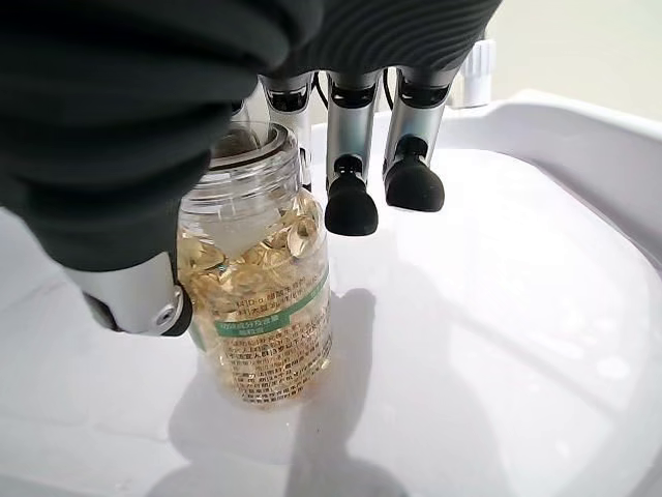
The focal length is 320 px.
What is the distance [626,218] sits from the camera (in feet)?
0.583

